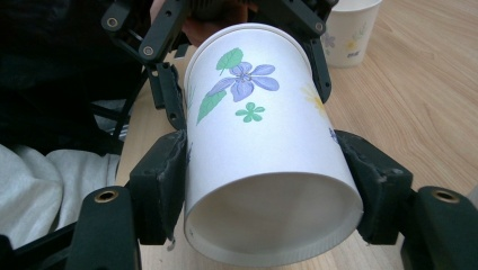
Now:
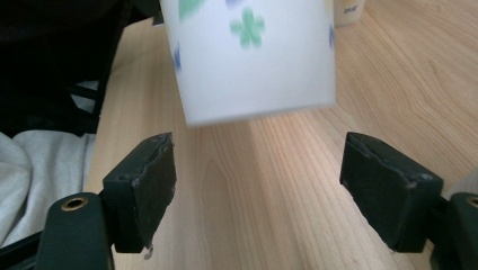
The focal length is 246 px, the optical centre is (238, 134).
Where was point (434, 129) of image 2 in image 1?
[427, 166]
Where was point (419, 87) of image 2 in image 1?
[414, 127]
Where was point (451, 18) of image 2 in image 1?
[443, 66]
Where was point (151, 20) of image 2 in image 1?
[173, 54]
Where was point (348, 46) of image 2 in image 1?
[351, 86]
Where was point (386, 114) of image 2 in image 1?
[384, 150]
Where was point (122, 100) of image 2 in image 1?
[145, 126]
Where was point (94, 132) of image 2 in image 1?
[115, 152]
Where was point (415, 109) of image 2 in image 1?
[410, 147]
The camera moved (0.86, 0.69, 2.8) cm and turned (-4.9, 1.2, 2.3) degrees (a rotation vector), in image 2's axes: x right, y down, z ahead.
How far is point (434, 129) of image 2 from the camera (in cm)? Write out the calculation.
Same point in image 1: (427, 166)
Lens distortion: small
With the camera's turn undone = (427, 166) rotated by (4.9, -1.2, -2.3) degrees = (419, 137)
Shift in x = 419 - 434 = -15 px
Pixels from centre = 419 - 238 = 181 px
Depth = (focal length * move right - pixels from centre * move ahead) / shift = (246 * 0.86 - 181 * 2.8) / (-15) = (211.56 - 506.8) / (-15) = -295.24 / (-15) = 19.7 cm
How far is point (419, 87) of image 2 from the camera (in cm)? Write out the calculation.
Same point in image 1: (414, 127)
Lens distortion: small
With the camera's turn undone = (414, 127) rotated by (4.9, -1.2, -2.3) degrees = (407, 99)
Shift in x = 407 - 419 = -12 px
Pixels from centre = 407 - 238 = 169 px
Depth = (focal length * move right - pixels from centre * move ahead) / shift = (246 * 0.86 - 169 * 2.8) / (-12) = (211.56 - 473.2) / (-12) = -261.64 / (-12) = 21.8 cm
